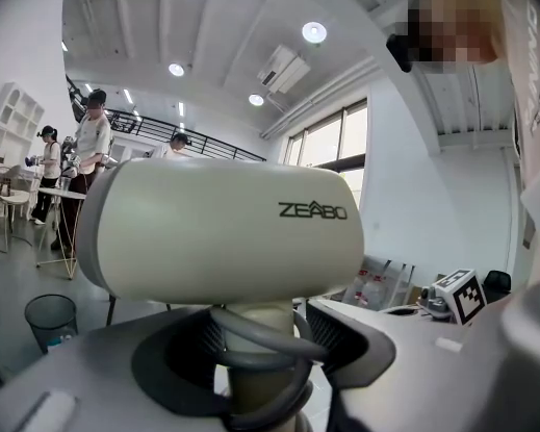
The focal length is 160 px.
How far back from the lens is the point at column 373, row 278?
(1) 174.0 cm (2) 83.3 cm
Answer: (1) 174.0 cm
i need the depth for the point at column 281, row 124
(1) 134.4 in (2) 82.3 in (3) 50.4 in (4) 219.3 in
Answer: (4) 219.3 in
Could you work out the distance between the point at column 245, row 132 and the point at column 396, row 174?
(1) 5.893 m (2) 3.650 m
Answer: (1) 5.893 m
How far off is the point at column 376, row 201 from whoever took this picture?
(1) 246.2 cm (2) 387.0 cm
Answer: (1) 246.2 cm
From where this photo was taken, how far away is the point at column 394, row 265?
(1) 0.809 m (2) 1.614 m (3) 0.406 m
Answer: (2) 1.614 m
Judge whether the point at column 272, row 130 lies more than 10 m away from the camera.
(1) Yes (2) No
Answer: (2) No
